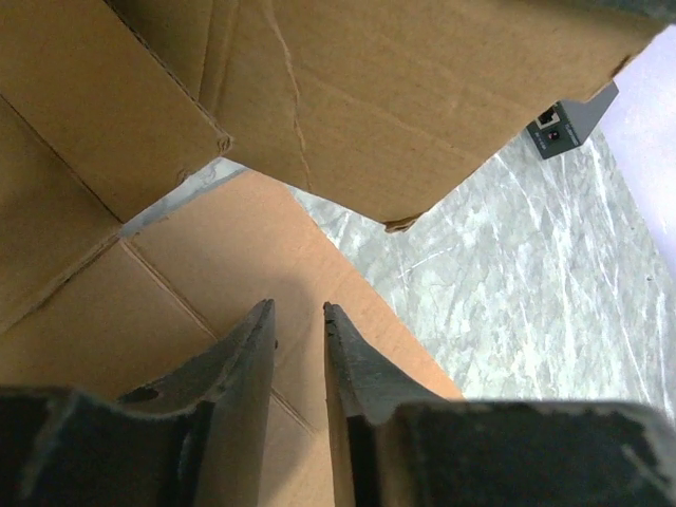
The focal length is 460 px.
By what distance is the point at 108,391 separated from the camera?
0.121 m

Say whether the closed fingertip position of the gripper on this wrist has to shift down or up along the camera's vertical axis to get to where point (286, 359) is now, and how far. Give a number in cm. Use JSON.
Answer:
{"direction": "down", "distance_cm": 1.8}

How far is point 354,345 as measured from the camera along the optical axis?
0.102 meters

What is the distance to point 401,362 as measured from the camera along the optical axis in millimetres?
188

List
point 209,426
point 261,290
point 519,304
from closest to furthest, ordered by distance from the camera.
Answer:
1. point 209,426
2. point 261,290
3. point 519,304

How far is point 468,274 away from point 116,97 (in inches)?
7.12

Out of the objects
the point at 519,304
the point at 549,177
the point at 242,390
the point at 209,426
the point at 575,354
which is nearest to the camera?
the point at 209,426

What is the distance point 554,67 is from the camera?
7.3 centimetres

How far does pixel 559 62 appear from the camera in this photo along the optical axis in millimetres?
72

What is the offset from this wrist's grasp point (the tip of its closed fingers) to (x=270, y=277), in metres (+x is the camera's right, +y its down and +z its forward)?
(-0.011, -0.010, 0.012)

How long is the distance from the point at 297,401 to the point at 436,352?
0.076 m

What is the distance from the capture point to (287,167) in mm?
108

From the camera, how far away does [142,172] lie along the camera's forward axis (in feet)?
0.374

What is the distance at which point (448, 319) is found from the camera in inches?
8.45

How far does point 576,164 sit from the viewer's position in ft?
1.098

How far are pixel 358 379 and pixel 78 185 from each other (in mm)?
100

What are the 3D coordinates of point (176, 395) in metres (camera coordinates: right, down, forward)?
(-0.026, 0.023, 0.072)

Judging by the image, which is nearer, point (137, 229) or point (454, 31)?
point (454, 31)

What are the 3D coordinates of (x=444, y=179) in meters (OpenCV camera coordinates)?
(0.023, -0.016, 0.101)

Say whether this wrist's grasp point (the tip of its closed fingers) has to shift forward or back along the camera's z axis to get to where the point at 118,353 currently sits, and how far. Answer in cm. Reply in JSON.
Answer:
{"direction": "back", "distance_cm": 2.3}

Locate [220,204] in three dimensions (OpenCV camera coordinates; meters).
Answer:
(-0.040, -0.017, 0.154)

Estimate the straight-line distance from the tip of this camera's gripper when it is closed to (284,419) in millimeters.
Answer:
38

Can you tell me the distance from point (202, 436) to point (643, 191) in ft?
1.579

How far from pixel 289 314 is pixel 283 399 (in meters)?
0.029

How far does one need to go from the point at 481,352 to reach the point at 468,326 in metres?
0.014

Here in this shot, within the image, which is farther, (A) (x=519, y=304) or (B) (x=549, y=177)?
(B) (x=549, y=177)
